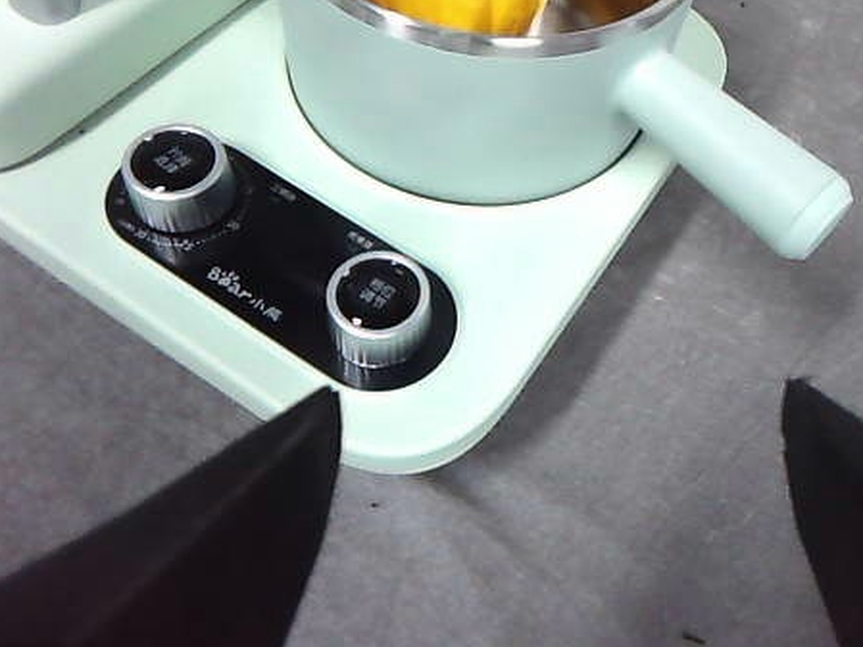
<question>Left of the end effector or right of it, where's the knob at (179, 177)?</question>
<answer>Left.</answer>
